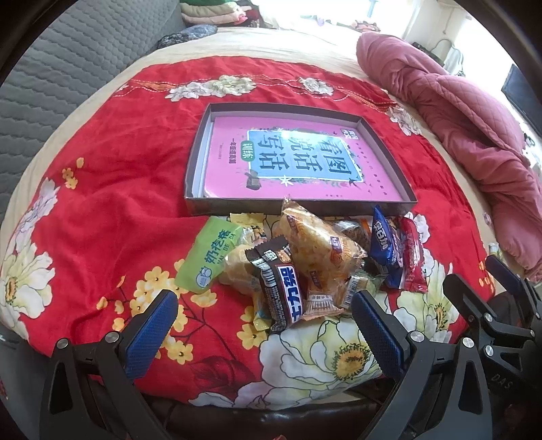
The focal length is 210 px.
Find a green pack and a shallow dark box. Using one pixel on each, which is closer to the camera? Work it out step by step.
Green pack: at (207, 257), depth ≈ 18.8 cm
Shallow dark box: at (254, 207), depth ≈ 21.6 cm
Depths: 18.8 < 21.6
Closer: green pack
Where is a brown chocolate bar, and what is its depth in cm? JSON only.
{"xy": [279, 291], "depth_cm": 15.6}
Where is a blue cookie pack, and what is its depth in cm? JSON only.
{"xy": [384, 250], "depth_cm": 18.0}
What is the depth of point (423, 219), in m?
0.256
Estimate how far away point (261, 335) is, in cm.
16.7
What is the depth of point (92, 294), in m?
0.156
